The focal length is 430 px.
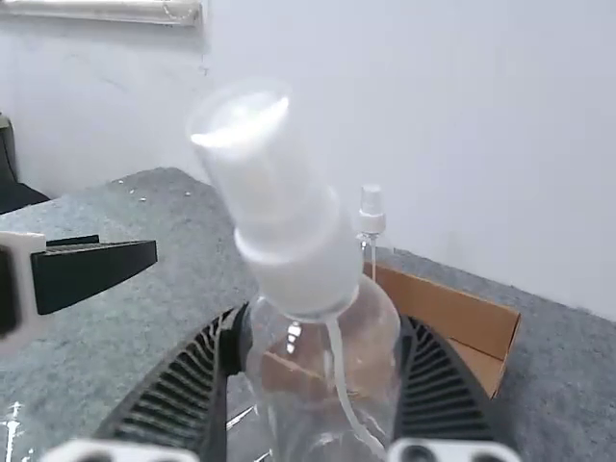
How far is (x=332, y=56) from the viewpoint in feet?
1.711

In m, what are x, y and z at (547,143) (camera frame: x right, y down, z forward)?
(0.224, -0.085, 0.425)

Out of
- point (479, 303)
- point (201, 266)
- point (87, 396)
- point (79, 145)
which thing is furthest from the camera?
point (79, 145)

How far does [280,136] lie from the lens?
67 mm

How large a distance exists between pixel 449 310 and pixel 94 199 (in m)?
0.538

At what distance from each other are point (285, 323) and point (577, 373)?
379mm

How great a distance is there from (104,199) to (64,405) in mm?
398

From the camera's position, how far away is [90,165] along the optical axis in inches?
36.47

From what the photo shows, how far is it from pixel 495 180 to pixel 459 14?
0.170 metres

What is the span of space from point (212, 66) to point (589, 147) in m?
0.495

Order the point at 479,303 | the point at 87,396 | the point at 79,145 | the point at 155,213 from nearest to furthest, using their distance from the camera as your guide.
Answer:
the point at 87,396 → the point at 479,303 → the point at 155,213 → the point at 79,145

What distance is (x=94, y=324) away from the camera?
16.02 inches

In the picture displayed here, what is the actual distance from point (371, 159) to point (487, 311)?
0.244 m

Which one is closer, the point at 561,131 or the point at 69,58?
the point at 561,131

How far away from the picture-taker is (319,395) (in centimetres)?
10.2

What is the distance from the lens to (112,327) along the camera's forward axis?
0.404 m

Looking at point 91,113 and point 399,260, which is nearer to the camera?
point 399,260

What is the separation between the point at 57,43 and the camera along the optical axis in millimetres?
836

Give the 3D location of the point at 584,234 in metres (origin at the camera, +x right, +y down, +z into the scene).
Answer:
(0.266, 0.003, 0.434)

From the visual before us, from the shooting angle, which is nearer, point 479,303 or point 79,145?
point 479,303

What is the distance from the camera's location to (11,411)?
31.7 centimetres

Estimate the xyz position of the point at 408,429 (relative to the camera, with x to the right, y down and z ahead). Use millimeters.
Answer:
(17, 37, 81)

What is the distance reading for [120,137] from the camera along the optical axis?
32.67 inches
